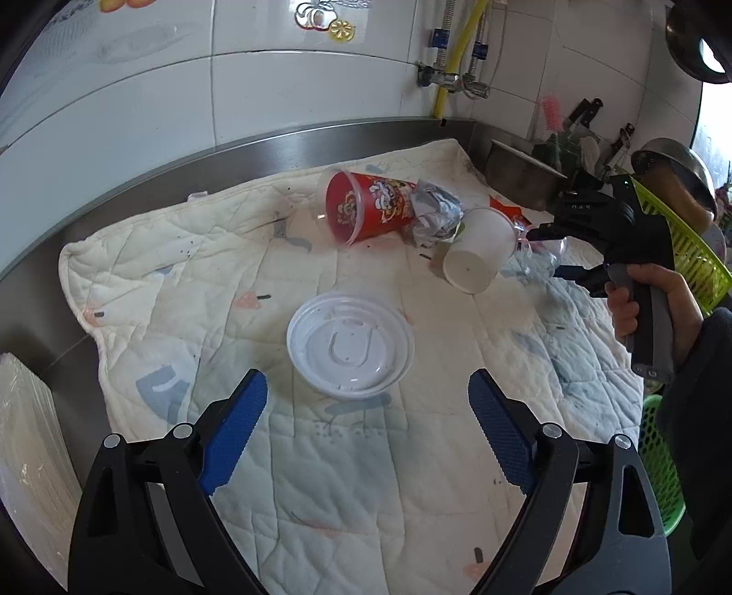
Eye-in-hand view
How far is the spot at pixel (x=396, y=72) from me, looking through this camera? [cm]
approximately 35.7 centimeters
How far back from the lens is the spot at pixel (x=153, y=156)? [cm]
approximately 19.4 centimeters
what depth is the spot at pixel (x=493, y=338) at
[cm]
approximately 24.6 centimeters
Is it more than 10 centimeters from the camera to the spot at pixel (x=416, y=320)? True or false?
true
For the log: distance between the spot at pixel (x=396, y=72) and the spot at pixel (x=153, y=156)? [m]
approximately 0.384 meters
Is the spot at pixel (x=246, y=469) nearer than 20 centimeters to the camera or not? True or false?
true
